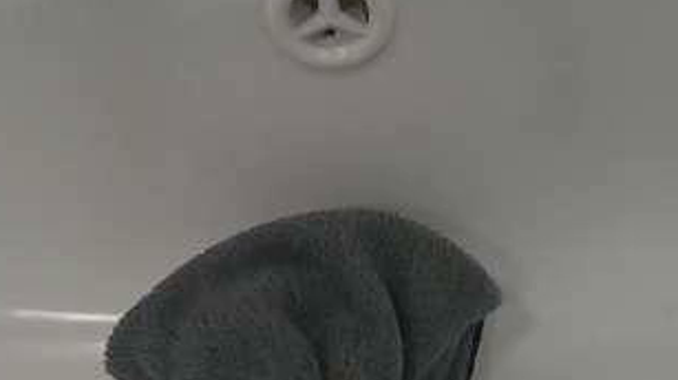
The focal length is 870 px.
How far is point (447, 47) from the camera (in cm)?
20.0
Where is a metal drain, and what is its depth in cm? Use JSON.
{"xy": [325, 7], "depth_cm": 19.7}
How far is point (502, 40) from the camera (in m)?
0.197
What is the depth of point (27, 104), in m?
0.226
